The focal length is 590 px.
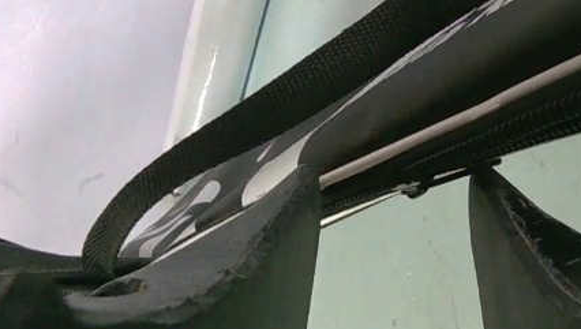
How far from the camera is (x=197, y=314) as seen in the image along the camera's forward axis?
0.07 metres

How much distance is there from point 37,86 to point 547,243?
2.595ft

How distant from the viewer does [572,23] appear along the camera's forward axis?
0.10 meters

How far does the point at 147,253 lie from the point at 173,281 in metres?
0.14

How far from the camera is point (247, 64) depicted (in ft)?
1.99

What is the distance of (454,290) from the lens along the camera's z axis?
0.908ft

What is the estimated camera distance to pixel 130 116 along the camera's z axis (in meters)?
0.83

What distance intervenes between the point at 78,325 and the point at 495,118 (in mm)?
95

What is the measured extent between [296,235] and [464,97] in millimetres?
46

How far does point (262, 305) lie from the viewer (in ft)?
0.30

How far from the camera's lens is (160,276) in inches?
3.48

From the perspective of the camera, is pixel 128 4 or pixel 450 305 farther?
pixel 128 4

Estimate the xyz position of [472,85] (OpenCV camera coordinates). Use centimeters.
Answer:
(3.9, -1.7, 12.1)

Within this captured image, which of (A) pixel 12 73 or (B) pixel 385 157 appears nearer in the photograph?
(B) pixel 385 157

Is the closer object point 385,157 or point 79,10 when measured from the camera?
point 385,157

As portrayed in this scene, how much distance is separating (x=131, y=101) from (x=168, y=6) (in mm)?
140

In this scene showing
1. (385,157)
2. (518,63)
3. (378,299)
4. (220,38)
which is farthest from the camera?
(220,38)

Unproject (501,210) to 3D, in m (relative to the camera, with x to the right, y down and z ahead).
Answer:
(0.039, 0.009, 0.105)

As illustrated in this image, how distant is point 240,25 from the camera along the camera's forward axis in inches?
22.94

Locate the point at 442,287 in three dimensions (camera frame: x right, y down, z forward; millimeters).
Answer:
(75, 60, 286)

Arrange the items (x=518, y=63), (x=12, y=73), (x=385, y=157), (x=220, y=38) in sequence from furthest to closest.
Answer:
(x=12, y=73)
(x=220, y=38)
(x=385, y=157)
(x=518, y=63)

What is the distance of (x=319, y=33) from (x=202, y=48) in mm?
181

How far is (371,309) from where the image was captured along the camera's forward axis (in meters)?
0.35
